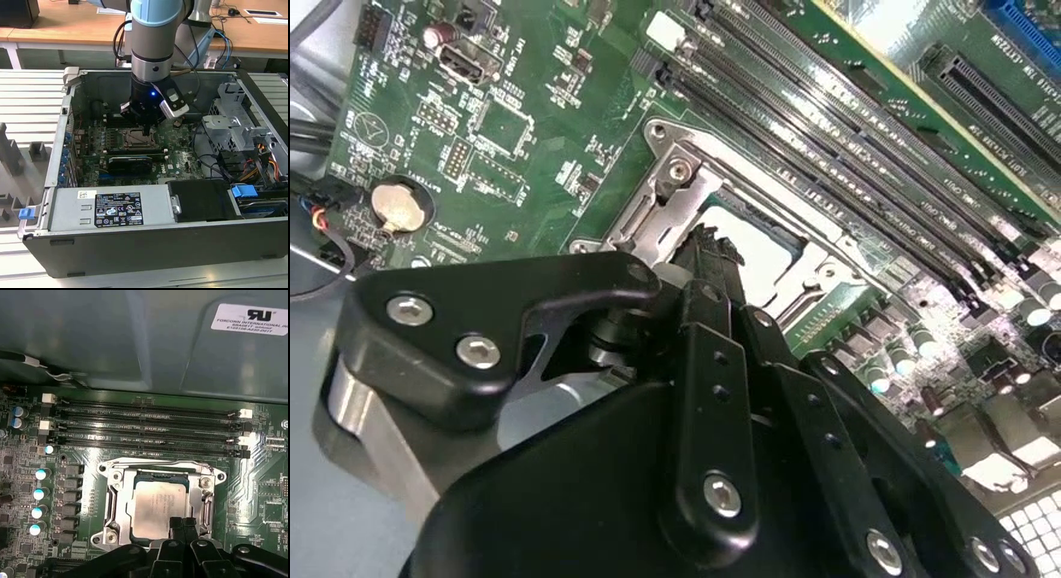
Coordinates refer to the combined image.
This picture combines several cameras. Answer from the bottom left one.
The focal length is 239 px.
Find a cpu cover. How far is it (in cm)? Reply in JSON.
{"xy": [157, 466], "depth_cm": 18.8}
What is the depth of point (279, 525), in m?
0.19
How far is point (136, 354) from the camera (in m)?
0.13
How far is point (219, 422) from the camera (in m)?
0.19
